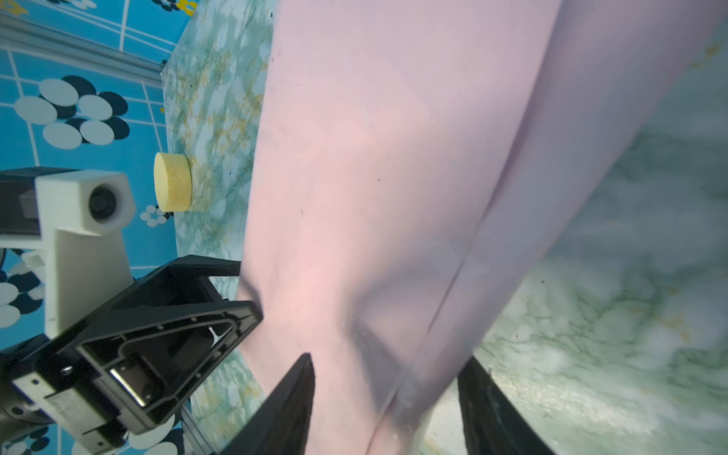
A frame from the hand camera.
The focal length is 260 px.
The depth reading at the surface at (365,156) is 4.2 inches.
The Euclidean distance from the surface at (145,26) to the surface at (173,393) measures 25.1 inches.
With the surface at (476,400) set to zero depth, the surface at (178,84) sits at 15.6 inches.
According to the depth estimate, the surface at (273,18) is 10.2 inches from the camera.
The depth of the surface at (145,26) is 18.8 inches.
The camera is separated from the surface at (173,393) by 5.9 inches.
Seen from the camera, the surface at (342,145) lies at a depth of 4.5 inches.
